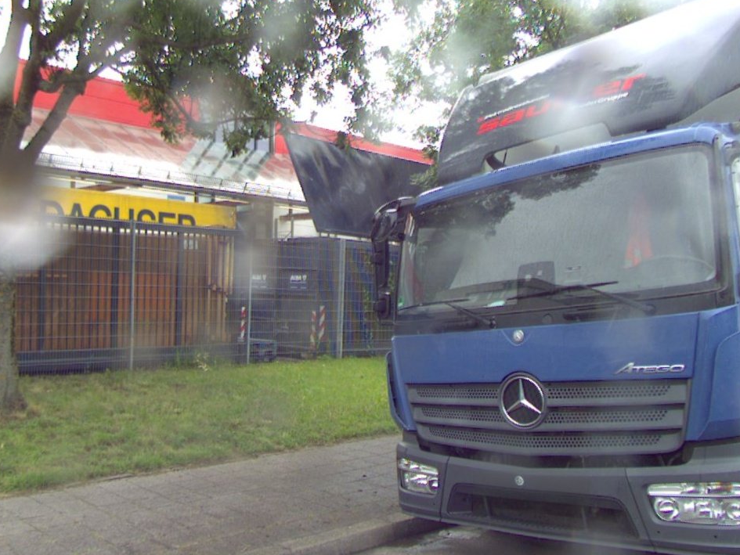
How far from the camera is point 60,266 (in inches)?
474

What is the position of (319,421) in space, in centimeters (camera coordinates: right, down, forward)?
(-61, 163, 911)

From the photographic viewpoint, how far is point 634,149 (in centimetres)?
456

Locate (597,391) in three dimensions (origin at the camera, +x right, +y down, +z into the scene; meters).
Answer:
(1.18, 0.58, 4.35)

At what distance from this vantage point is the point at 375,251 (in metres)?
5.93

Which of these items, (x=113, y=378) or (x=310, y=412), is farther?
(x=113, y=378)

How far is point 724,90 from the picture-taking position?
5711 mm

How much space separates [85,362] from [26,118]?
16.6ft

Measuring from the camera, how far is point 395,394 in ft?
17.9

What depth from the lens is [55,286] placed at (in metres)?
12.0

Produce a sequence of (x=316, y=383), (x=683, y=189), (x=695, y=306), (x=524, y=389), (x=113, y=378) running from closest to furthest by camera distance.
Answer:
(x=695, y=306)
(x=524, y=389)
(x=683, y=189)
(x=113, y=378)
(x=316, y=383)

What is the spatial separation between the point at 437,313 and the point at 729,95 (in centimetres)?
256

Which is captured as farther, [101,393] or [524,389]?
[101,393]

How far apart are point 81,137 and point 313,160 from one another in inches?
551

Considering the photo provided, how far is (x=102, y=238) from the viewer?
12.7 m

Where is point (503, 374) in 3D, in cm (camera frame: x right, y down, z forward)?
(76, 55, 474)

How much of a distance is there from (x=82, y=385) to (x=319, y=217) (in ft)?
24.4

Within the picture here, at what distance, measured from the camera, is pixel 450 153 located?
5626 millimetres

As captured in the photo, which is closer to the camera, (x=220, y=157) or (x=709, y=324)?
(x=709, y=324)

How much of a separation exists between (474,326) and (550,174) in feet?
3.19

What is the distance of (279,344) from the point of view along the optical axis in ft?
56.5

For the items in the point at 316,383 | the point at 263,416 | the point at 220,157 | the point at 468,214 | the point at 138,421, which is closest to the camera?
the point at 468,214

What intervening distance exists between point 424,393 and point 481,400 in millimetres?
437
